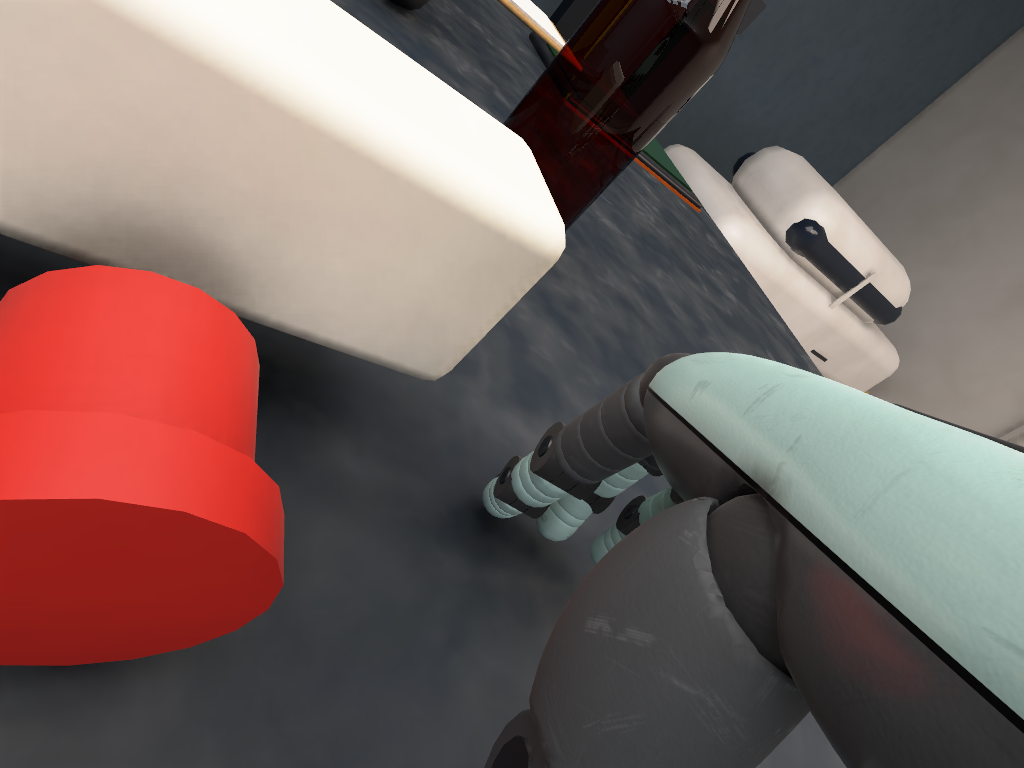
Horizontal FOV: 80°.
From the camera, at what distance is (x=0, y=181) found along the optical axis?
103mm

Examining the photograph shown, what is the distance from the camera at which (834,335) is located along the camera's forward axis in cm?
331.1

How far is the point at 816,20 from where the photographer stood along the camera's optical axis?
12.180 ft

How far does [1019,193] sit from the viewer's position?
3.786 metres

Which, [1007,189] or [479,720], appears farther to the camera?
[1007,189]

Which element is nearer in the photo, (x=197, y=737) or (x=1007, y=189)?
(x=197, y=737)

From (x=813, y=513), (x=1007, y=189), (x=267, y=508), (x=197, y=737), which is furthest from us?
(x=1007, y=189)

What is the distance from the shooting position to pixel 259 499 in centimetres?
8.7

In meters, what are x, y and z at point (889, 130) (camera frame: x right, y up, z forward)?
(2.743, 1.842, 4.460)

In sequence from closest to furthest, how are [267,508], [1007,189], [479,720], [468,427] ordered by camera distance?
[267,508]
[479,720]
[468,427]
[1007,189]

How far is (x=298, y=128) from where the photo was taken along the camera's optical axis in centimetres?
10.7

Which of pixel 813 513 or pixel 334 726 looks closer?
pixel 813 513

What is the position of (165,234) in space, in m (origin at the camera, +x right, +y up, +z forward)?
(-0.066, 0.028, 0.116)

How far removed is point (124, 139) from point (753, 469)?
0.363ft

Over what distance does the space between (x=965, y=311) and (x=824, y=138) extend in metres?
1.539

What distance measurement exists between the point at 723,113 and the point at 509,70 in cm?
393.6

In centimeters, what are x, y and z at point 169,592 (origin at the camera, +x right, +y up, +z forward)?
(-4.9, -3.0, 8.8)

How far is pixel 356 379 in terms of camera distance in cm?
20.8

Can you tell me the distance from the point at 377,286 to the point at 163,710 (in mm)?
93

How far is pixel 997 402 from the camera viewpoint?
356.5cm

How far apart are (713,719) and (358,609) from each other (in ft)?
0.354

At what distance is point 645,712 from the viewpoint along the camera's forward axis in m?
0.071

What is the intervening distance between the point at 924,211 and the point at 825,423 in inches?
200.47
